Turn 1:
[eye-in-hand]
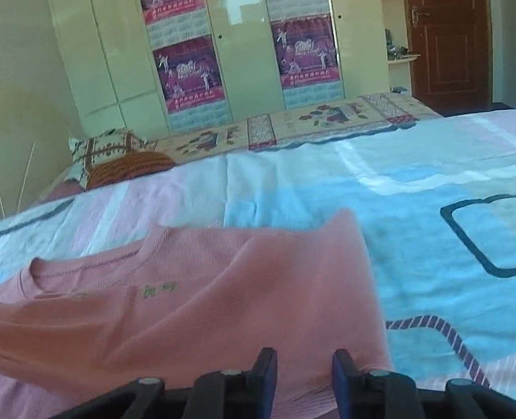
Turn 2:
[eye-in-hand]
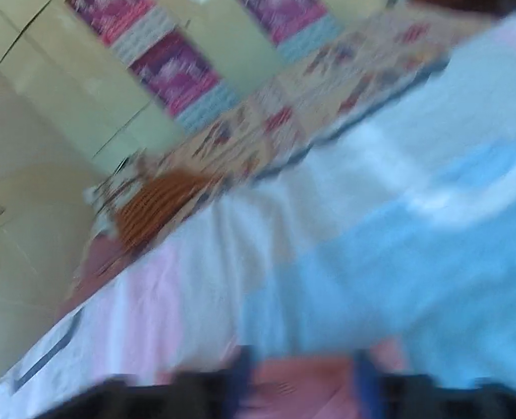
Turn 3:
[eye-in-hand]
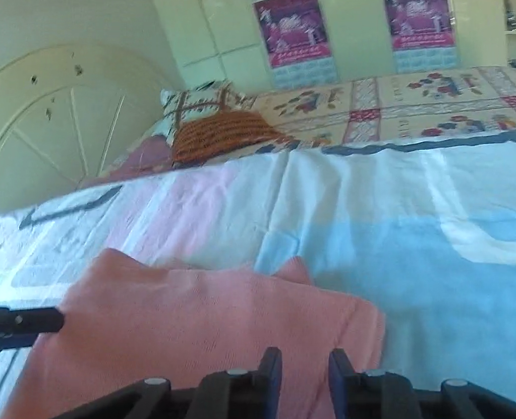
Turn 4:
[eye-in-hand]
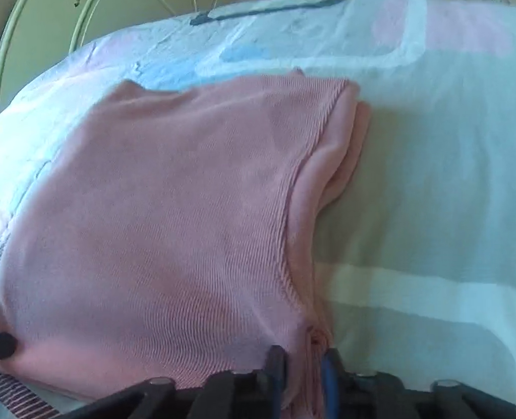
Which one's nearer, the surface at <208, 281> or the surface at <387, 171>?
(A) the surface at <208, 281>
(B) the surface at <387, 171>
(A)
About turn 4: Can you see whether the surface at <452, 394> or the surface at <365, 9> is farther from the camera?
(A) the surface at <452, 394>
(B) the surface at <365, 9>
(B)
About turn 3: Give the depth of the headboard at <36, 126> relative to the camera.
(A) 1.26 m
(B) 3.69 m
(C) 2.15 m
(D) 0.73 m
(A)
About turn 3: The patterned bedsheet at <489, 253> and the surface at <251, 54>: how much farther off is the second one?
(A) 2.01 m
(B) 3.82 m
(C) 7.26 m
(A)
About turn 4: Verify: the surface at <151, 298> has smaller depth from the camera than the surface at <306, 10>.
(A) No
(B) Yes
(B)
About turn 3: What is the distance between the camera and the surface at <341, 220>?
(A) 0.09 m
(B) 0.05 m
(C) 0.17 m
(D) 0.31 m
(D)
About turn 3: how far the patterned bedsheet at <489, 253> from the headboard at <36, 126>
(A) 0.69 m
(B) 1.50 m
(B)
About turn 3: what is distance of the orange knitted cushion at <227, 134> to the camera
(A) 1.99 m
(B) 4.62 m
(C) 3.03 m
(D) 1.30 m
(D)
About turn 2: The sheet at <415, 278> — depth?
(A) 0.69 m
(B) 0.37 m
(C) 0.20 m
(C)
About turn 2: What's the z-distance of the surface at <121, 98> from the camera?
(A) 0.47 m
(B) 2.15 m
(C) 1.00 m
(B)
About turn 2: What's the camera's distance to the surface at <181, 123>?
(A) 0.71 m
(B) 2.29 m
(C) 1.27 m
(B)
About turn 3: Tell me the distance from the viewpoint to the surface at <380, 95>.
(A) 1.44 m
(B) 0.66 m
(A)
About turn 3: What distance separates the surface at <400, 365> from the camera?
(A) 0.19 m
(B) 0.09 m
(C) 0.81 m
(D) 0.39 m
(A)
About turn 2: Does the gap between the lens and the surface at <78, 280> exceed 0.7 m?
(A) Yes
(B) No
(A)
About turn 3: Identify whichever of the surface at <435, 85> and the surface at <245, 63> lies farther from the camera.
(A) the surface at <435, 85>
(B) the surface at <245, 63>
(B)
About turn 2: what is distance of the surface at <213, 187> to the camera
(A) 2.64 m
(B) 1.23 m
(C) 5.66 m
(B)
